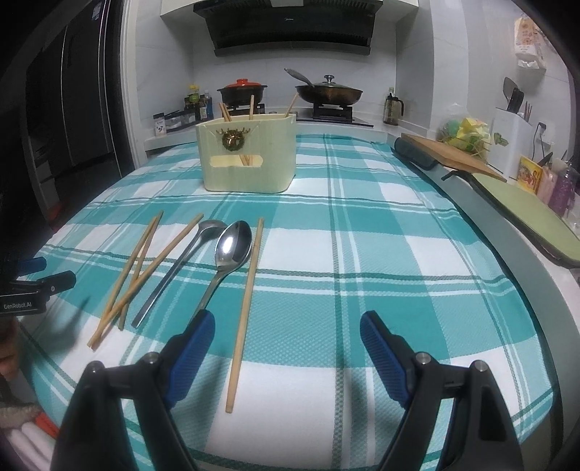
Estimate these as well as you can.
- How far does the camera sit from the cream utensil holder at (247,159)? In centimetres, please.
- About 33.3 cm.
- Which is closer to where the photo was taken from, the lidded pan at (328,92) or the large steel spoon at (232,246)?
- The large steel spoon is closer to the camera.
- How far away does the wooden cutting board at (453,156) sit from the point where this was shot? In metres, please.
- That's 0.377 m.
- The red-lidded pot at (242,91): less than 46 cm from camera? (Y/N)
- N
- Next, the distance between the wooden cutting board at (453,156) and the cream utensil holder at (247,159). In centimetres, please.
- Around 46.2 cm.
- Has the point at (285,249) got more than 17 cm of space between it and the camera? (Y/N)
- Y
